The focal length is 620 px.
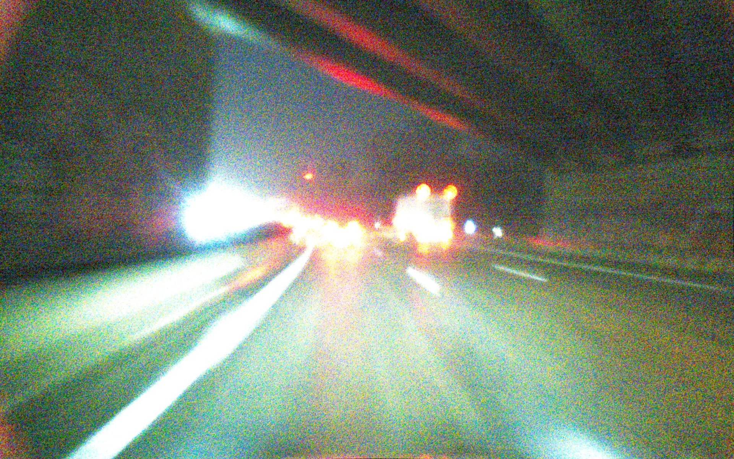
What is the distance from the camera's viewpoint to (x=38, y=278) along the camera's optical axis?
7100 mm

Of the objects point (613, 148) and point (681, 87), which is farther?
point (613, 148)

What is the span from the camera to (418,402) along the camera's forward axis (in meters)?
5.44

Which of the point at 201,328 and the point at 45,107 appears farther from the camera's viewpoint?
the point at 201,328

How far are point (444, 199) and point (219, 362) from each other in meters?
43.8

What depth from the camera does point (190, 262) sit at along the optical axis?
38.0 ft

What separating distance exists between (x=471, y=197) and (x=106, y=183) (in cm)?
4287

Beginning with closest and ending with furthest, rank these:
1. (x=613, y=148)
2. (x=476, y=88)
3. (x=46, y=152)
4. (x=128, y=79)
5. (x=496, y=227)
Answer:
(x=46, y=152) < (x=128, y=79) < (x=476, y=88) < (x=613, y=148) < (x=496, y=227)

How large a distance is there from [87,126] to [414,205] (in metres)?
42.6

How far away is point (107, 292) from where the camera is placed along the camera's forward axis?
7468mm

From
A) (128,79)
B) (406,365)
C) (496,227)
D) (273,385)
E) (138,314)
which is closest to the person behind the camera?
(273,385)

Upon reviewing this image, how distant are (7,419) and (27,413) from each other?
0.24 meters

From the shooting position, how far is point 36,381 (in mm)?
5438

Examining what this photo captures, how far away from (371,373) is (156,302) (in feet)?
14.4

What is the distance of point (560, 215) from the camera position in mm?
39677

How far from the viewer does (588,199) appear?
3491cm

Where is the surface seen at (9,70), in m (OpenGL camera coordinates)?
(-3.70, 1.50, -6.30)

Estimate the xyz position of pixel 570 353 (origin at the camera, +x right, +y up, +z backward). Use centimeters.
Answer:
(241, -149, -755)

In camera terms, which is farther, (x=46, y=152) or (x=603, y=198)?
(x=603, y=198)

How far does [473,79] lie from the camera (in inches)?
834

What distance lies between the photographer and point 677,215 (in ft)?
84.6

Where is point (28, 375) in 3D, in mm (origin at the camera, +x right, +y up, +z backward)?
(-2976, -1235, -5338)

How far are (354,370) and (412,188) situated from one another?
144 ft
